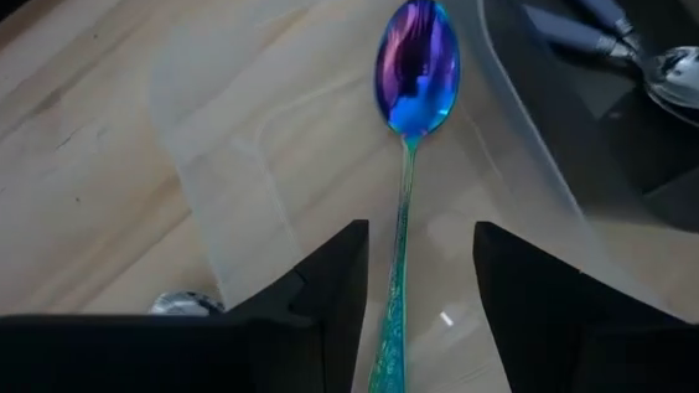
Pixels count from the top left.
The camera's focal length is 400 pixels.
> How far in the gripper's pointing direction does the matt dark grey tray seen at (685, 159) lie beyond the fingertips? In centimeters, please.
10.4 cm
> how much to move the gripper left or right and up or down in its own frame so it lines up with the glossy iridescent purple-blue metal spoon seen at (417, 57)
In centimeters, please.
0.2 cm right / 4.2 cm up
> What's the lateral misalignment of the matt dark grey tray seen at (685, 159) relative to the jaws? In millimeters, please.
146 mm right
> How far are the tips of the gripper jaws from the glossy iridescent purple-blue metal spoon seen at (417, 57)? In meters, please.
0.106 m
